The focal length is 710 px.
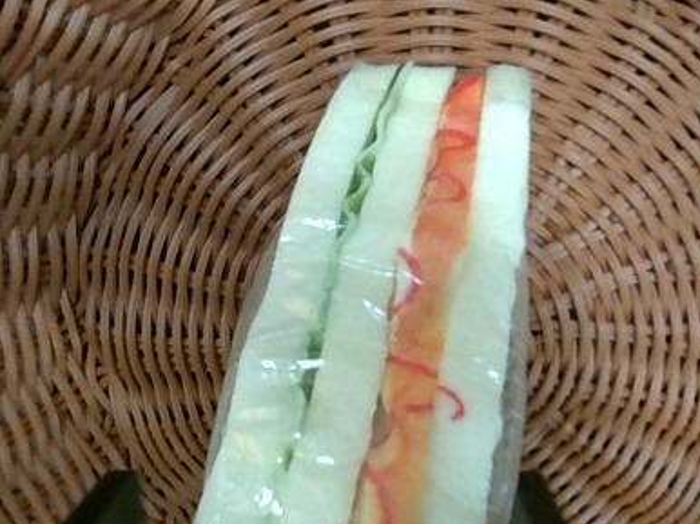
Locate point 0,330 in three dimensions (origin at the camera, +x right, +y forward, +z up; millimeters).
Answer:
(-98, 201, -19)

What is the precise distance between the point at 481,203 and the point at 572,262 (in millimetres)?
66

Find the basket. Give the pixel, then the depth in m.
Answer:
(35, 185), 0.198 m

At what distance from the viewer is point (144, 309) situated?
8.45 inches

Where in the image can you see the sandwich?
(396, 349)

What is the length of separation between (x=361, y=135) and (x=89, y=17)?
0.08 metres

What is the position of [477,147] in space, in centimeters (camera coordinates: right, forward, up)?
(2.8, 15.0, 2.4)

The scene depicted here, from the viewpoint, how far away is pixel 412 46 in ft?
0.63

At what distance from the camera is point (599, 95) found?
188 millimetres

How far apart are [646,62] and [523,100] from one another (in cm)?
4.8

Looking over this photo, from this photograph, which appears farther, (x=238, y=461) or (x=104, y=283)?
(x=104, y=283)

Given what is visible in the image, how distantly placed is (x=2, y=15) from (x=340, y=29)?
3.23 inches

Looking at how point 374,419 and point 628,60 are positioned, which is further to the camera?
point 628,60

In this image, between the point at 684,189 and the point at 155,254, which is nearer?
the point at 684,189

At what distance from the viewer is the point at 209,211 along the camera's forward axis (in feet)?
0.68

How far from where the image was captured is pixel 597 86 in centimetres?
18.6

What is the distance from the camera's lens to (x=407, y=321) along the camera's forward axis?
131mm

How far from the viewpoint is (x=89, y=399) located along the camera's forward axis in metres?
0.22

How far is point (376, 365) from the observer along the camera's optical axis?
0.418ft
